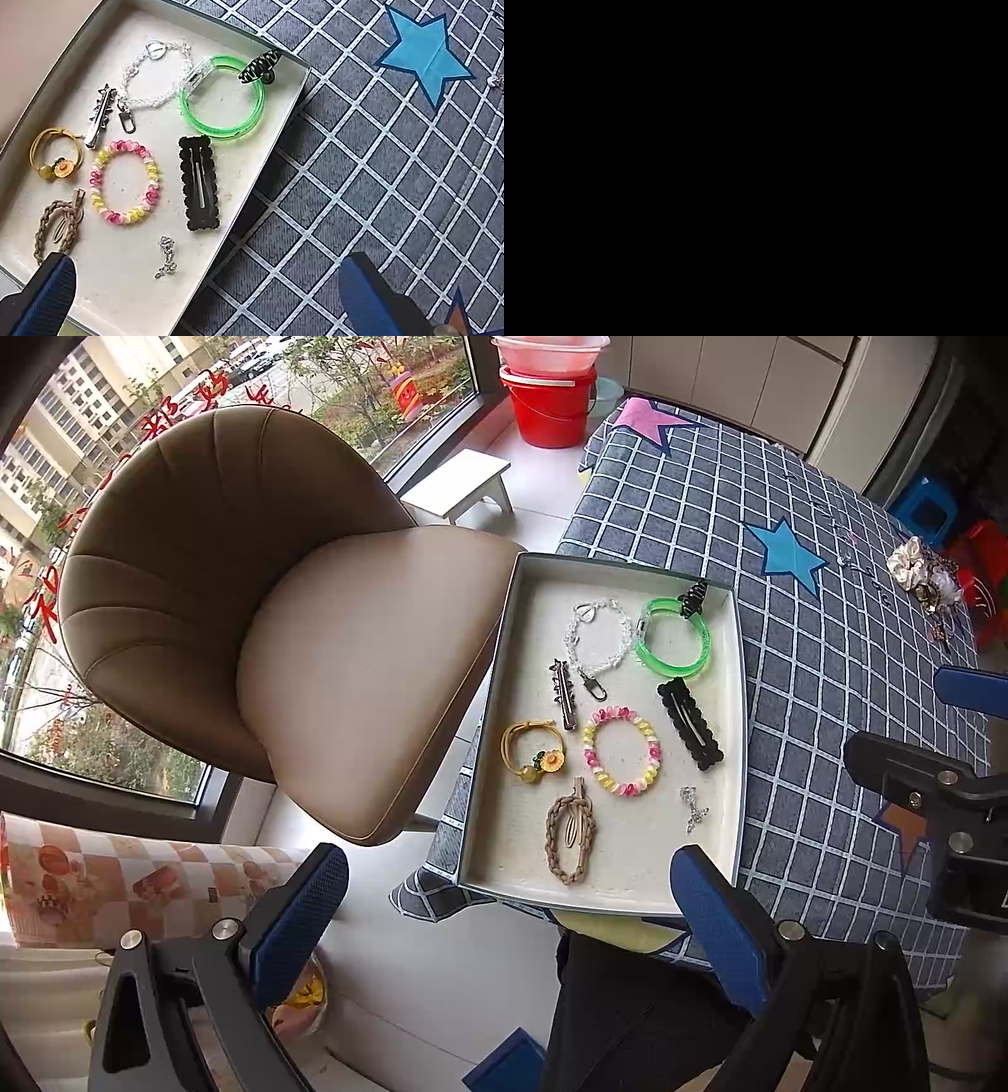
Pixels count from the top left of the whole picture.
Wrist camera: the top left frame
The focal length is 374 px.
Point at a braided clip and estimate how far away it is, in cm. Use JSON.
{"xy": [60, 223], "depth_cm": 32.2}
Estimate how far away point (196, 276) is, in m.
0.311
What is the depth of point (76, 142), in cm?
33.1
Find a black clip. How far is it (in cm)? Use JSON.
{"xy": [198, 182], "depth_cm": 32.3}
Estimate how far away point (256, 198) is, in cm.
32.7
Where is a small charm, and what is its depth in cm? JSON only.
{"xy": [167, 256], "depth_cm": 31.3}
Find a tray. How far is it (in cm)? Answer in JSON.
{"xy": [69, 85], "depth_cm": 35.1}
